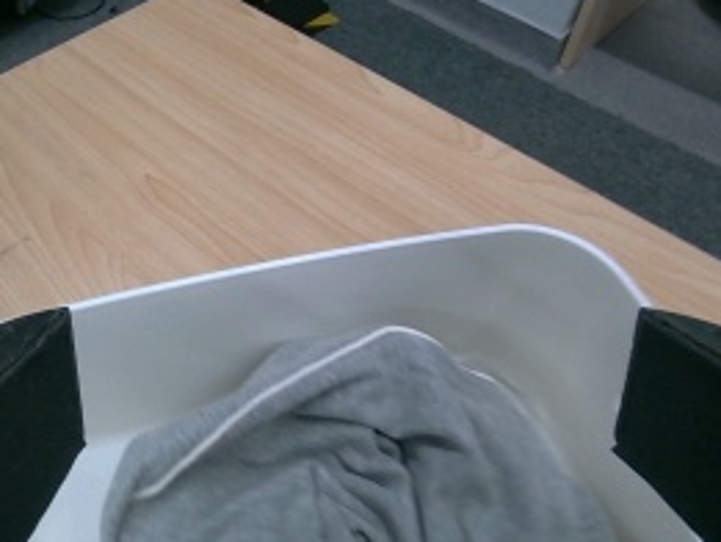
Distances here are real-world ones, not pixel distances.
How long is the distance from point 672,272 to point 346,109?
0.227 metres

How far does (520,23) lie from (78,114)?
1328 millimetres

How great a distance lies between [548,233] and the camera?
0.237 m

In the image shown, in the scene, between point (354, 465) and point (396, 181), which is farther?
point (396, 181)

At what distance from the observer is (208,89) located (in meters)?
0.423

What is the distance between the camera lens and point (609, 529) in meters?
0.248

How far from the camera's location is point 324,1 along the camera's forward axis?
1619 mm

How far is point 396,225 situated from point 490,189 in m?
0.068

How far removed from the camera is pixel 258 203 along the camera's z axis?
0.363 m

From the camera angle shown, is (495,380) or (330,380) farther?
(495,380)

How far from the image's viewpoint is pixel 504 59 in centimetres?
151.0

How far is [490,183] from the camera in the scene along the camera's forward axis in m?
0.389

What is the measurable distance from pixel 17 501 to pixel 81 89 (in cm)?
41.1

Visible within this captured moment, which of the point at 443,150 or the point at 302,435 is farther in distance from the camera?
the point at 443,150

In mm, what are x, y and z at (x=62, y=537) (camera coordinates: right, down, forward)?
(-127, 113, 238)

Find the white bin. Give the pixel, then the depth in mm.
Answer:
[294,305], 234 mm

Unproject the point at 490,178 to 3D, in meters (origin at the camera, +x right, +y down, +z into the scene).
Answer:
(0.081, -0.058, 0.393)

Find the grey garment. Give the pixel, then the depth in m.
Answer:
(363, 501), 0.239 m

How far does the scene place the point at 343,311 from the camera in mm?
247
